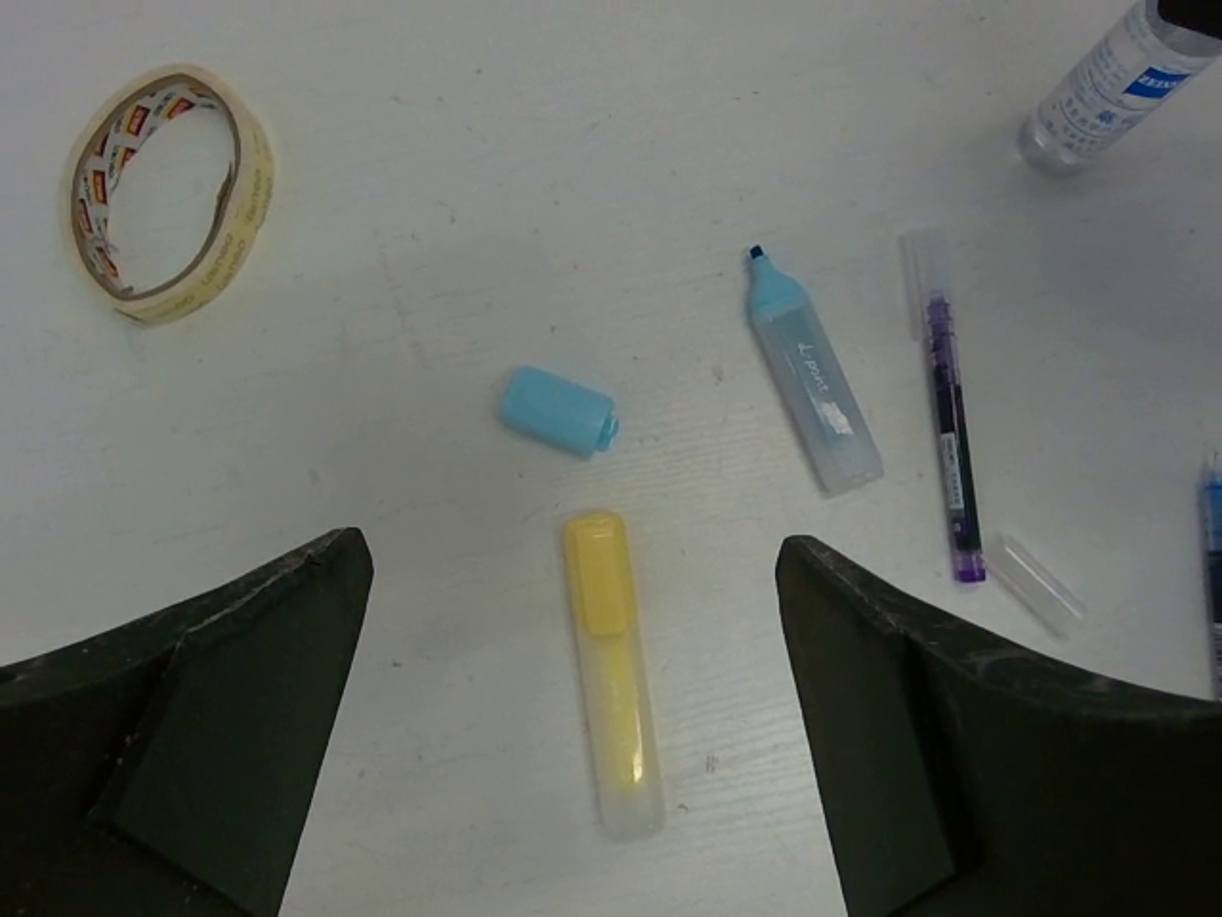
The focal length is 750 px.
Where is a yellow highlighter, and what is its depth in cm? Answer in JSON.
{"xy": [617, 711], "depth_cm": 27.7}
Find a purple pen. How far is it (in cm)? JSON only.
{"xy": [923, 247], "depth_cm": 30.6}
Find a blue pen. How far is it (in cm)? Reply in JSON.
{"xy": [804, 363], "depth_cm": 28.8}
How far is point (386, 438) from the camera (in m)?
0.300
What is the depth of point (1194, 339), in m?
0.300
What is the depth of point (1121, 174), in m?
0.309
